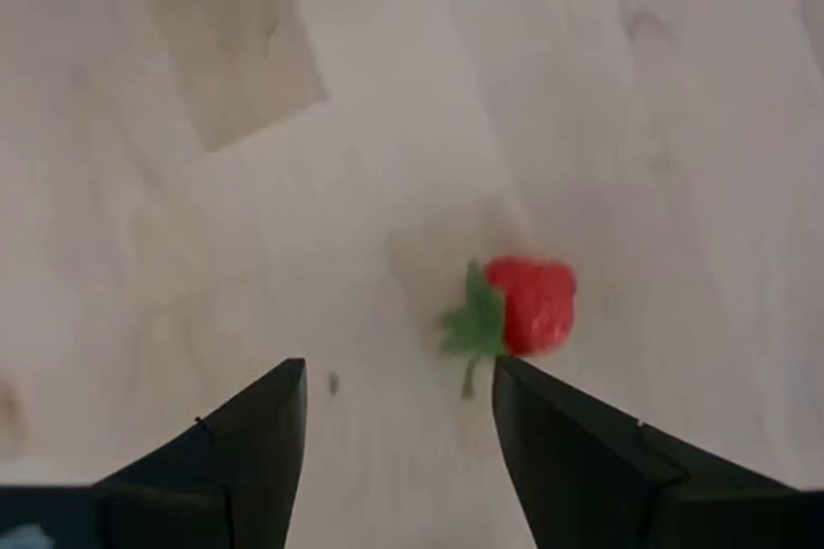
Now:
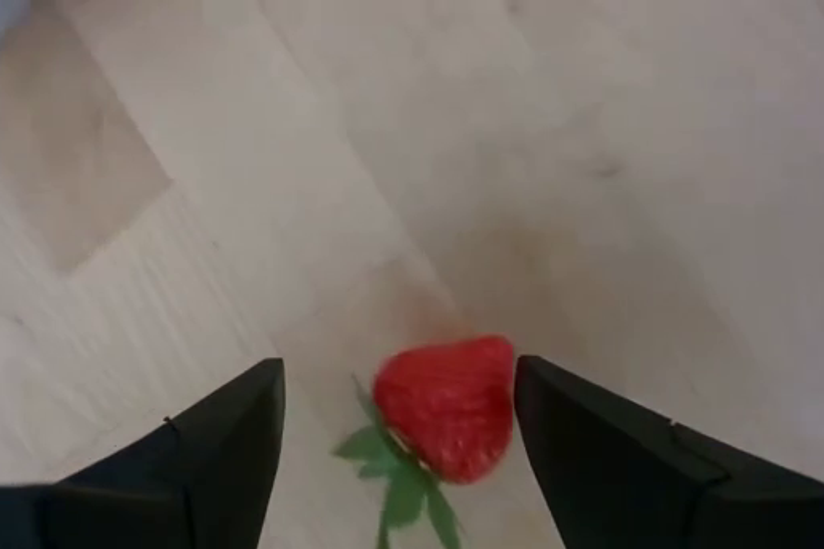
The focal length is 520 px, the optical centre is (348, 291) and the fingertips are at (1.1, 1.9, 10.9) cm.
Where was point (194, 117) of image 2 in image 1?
[359, 48]
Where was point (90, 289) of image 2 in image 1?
[229, 167]
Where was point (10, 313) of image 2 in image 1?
[147, 172]
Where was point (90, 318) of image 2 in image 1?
[225, 190]
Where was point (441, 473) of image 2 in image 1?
[521, 344]
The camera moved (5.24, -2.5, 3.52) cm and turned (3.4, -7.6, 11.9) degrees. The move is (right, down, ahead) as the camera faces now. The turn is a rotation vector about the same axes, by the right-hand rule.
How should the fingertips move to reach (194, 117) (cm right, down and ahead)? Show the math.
In image 1: (359, 48)
Lens distortion: small
With the camera's turn undone = (359, 48) rotated by (-3.4, 7.6, -11.9) degrees = (380, 79)
Parallax in x = 380 - 194 = 186 px
Pixels from centre = 380 - 348 = 32 px
Depth = (focal length * move right - pixels from centre * move ahead) / parallax = (520 * 5.24 - 32 * 3.52) / 186 = (2724.8 - 112.64) / 186 = 2612.16 / 186 = 14.0 cm
Right of the camera = (x - centre x) * depth / focal length = (194 - 348) * 14.0 / 520 = -4.1 cm
Down from the camera = (y - centre y) * depth / focal length = (117 - 291) * 14.0 / 520 = -4.7 cm
From the fingertips = (right, down, depth) - fingertips = (-4.1, -4.7, 14.0) - (1.1, 1.9, 10.9) = (-5.2, -6.6, 3.1) cm
Between the fingers? no
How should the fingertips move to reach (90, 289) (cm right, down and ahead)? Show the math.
In image 1: (229, 167)
Lens distortion: small
With the camera's turn undone = (229, 167) rotated by (-3.4, 7.6, -11.9) degrees = (281, 221)
Parallax in x = 281 - 90 = 191 px
Pixels from centre = 281 - 348 = -67 px
Depth = (focal length * move right - pixels from centre * move ahead) / parallax = (520 * 5.24 - (-67) * 3.52) / 191 = (2724.8 - (-235.84)) / 191 = 2960.64 / 191 = 15.5 cm
Right of the camera = (x - centre x) * depth / focal length = (90 - 348) * 15.5 / 520 = -7.7 cm
Down from the camera = (y - centre y) * depth / focal length = (289 - 291) * 15.5 / 520 = -0.1 cm
From the fingertips = (right, down, depth) - fingertips = (-7.7, -0.1, 15.5) - (1.1, 1.9, 10.9) = (-8.8, -2.0, 4.6) cm
Between the fingers? no
